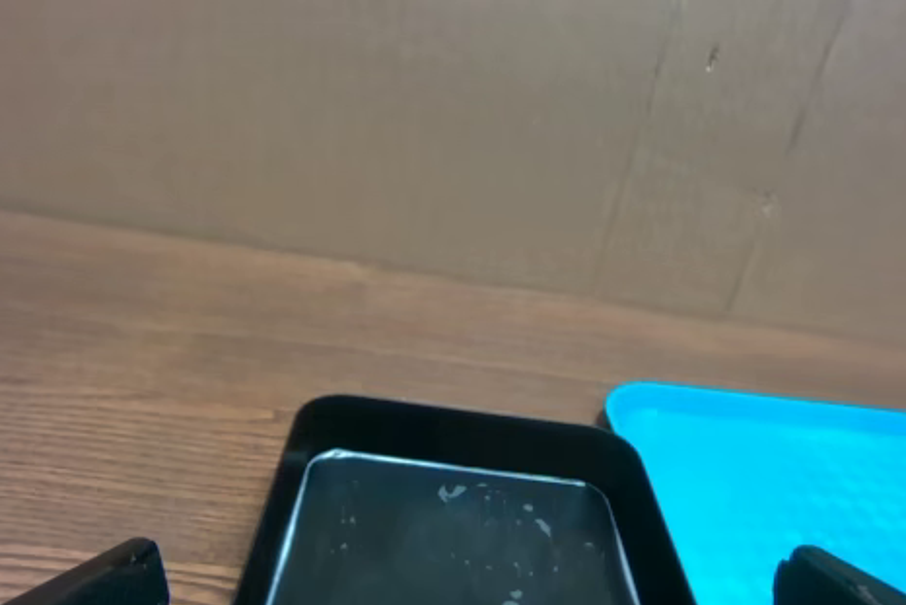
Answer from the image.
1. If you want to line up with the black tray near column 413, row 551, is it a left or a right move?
left
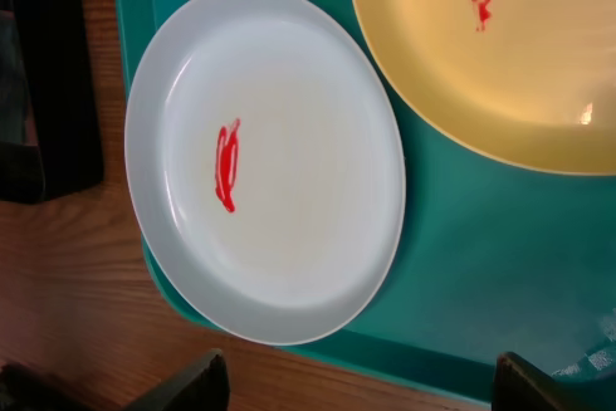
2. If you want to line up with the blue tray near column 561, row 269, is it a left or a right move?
right
